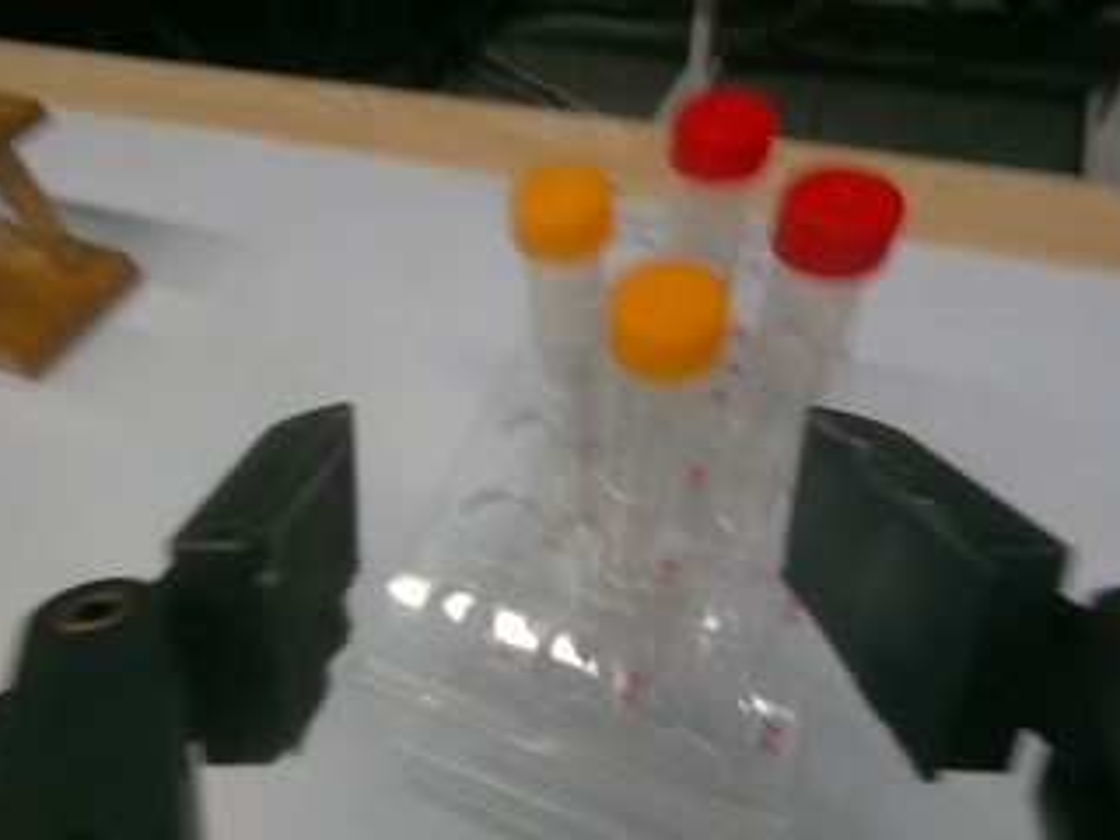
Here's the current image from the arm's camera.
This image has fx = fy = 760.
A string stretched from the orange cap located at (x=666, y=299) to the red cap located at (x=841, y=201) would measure 35 mm.
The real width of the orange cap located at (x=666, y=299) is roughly 19 mm.
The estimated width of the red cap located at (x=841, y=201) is 18 mm.
